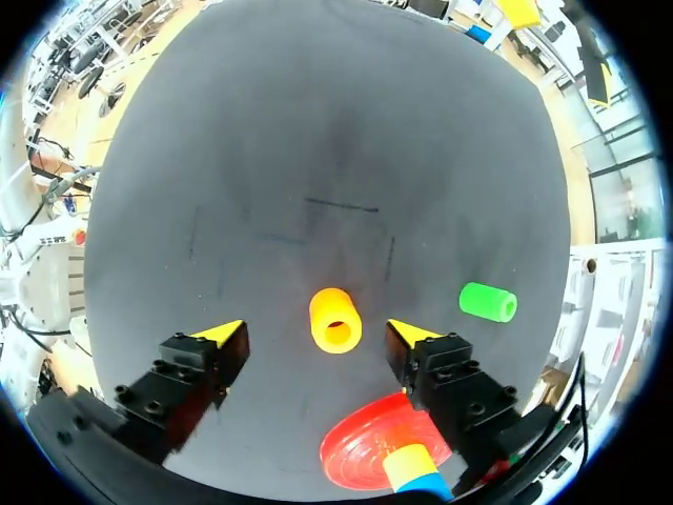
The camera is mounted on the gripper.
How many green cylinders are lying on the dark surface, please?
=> Just one.
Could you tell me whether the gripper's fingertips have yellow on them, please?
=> Yes, both of the gripper's fingertips have yellow on them.
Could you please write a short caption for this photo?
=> A robot gripper hovers over a dark work surface with a few brightly coloured objects on it.
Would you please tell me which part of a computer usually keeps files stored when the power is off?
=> The hard drive or SSD.
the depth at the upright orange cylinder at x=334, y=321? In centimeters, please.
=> Around 11.2 cm.
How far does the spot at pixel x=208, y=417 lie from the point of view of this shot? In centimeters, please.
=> About 15.8 cm.
